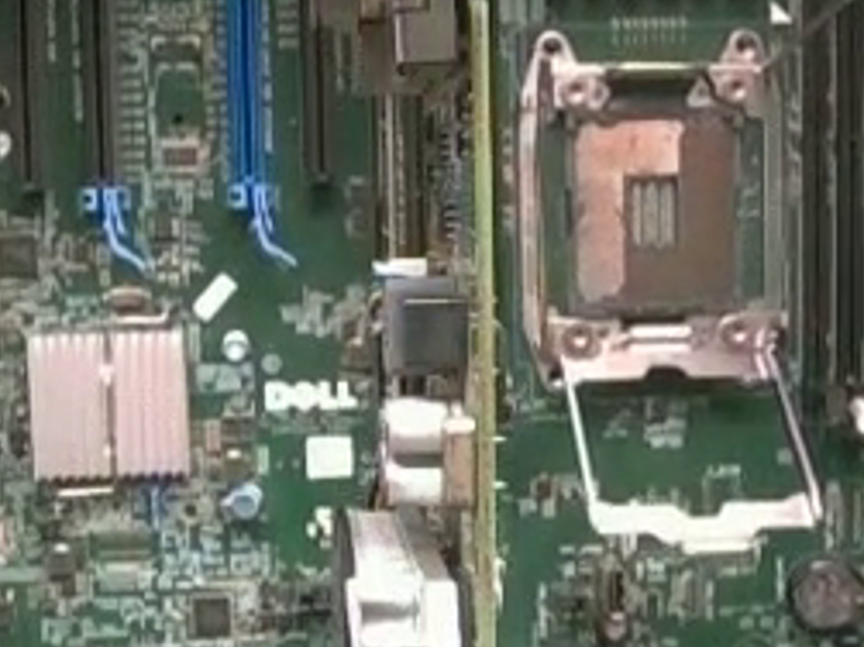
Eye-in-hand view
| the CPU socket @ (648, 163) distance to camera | 389 mm. |
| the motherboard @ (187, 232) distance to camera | 388 mm. |
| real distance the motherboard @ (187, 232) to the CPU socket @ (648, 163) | 134 mm. |
